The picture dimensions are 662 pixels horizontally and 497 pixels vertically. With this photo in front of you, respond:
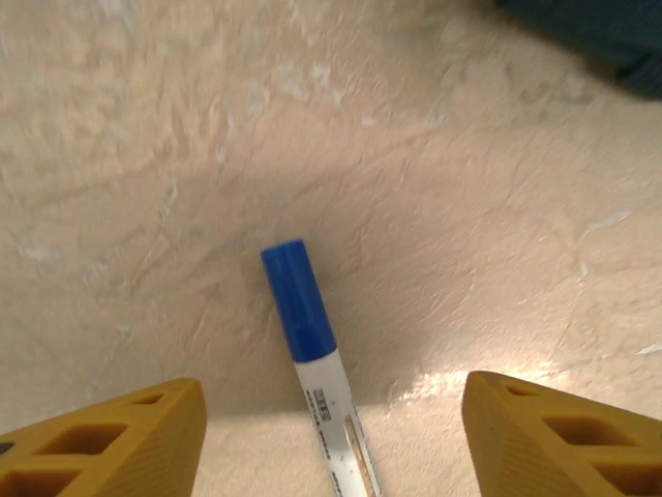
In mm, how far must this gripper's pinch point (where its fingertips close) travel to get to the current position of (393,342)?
41

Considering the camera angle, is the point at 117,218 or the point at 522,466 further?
the point at 117,218

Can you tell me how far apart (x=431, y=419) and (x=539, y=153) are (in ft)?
0.307

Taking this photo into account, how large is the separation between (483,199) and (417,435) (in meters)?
0.080

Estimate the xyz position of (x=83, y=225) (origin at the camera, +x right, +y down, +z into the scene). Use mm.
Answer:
(-73, -6, 120)

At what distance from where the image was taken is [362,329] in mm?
129

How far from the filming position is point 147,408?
0.076 meters

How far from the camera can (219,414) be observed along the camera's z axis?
0.126m

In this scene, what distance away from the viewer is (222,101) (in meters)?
0.121

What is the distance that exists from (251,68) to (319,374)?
0.305 ft

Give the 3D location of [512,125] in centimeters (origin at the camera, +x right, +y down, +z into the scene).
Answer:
(6.0, -3.9, 12.9)

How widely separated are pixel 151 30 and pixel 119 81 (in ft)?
0.058

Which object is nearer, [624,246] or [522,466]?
[522,466]

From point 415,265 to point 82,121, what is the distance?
0.110 meters

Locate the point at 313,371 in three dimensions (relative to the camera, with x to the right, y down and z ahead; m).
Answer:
(-0.004, 0.036, 0.116)

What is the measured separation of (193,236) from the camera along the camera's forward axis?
4.84 inches

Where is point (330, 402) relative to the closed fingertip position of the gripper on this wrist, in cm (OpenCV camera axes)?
(0.0, 1.1, 2.3)

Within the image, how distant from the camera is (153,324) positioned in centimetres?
12.3

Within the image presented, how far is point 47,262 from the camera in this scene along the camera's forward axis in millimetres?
120

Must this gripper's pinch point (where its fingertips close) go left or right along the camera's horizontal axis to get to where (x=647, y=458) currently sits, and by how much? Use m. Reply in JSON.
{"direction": "right", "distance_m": 0.045}

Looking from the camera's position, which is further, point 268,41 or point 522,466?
point 268,41

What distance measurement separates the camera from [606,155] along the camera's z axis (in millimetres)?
132

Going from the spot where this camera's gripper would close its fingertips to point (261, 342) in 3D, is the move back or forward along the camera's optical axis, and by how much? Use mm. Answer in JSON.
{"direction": "forward", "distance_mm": 33}

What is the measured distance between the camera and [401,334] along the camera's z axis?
0.425 feet

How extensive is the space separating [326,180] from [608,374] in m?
0.116
